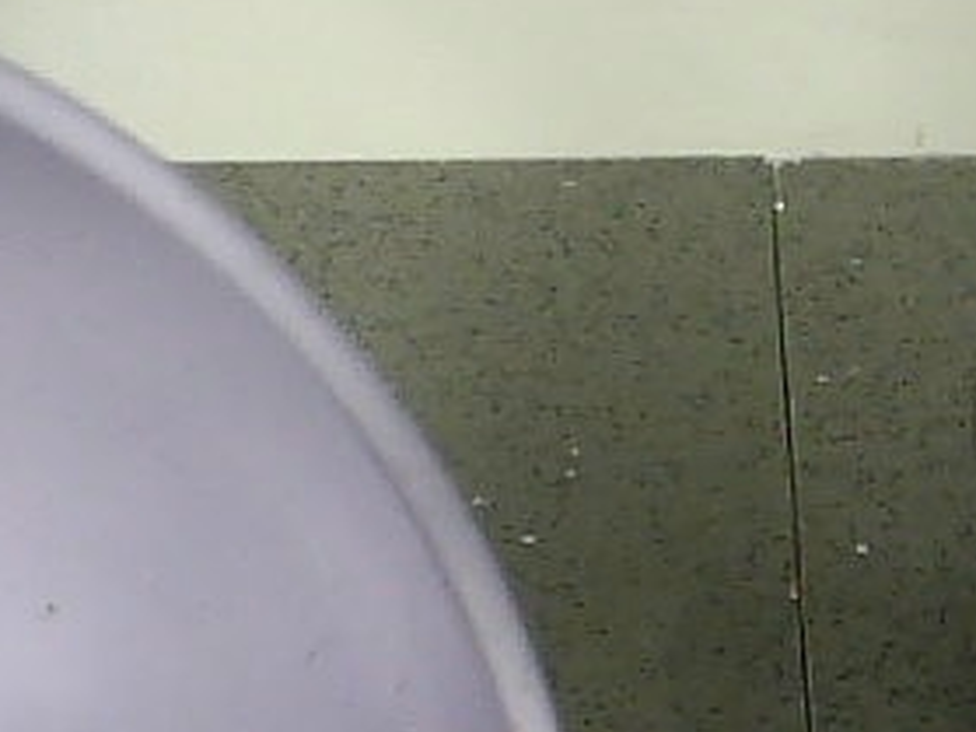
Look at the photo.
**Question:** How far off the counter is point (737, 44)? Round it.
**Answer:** 4 cm.

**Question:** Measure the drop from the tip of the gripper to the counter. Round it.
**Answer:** 28 cm.

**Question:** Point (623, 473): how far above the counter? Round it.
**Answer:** 0 cm.

